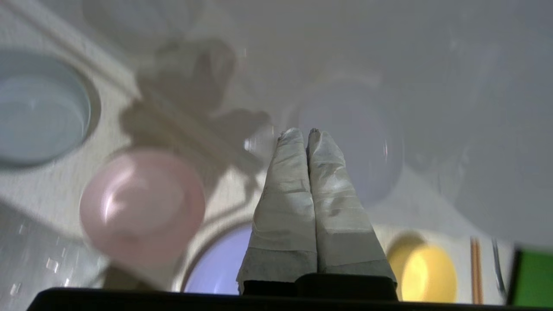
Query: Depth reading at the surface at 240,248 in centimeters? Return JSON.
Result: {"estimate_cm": 36.6}
